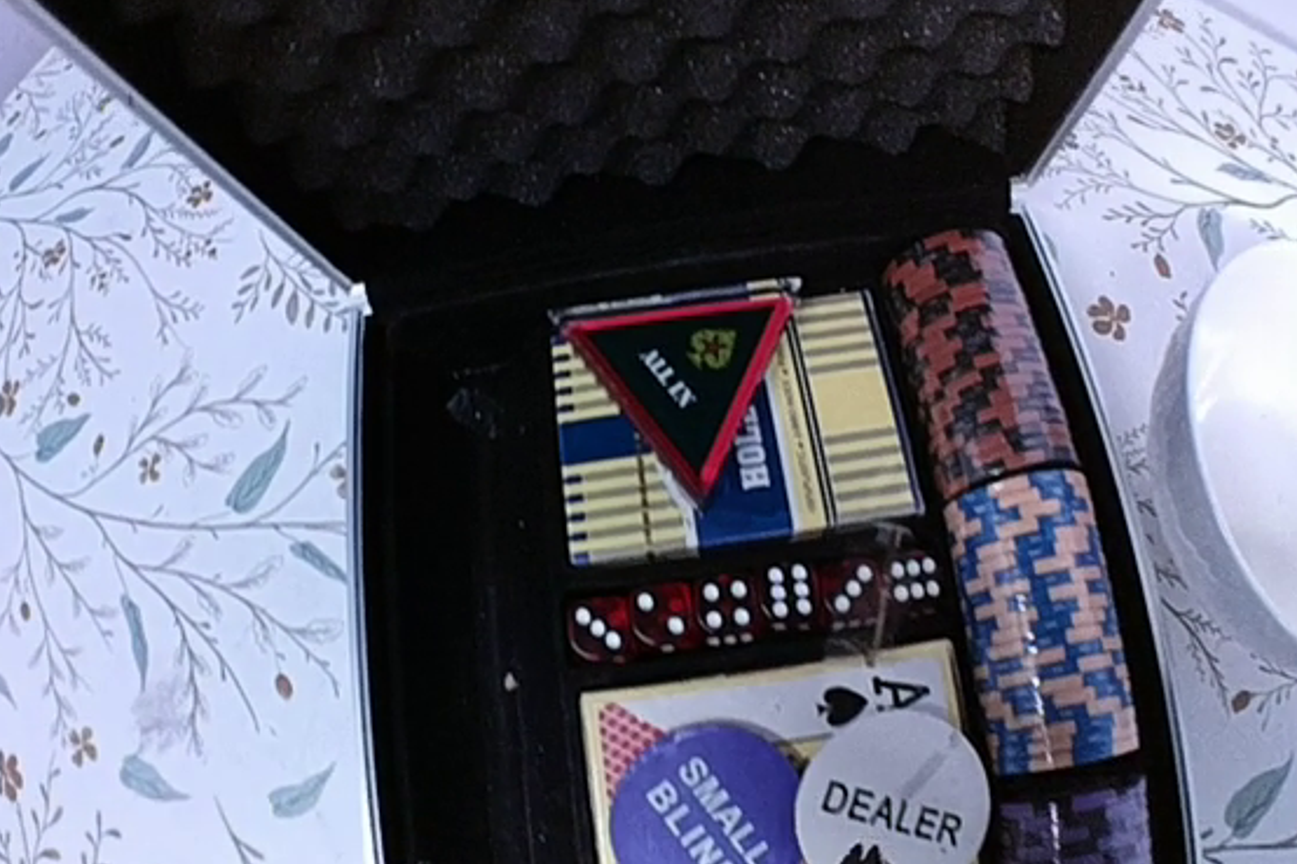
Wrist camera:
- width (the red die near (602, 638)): 1.5 cm
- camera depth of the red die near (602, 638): 19.6 cm
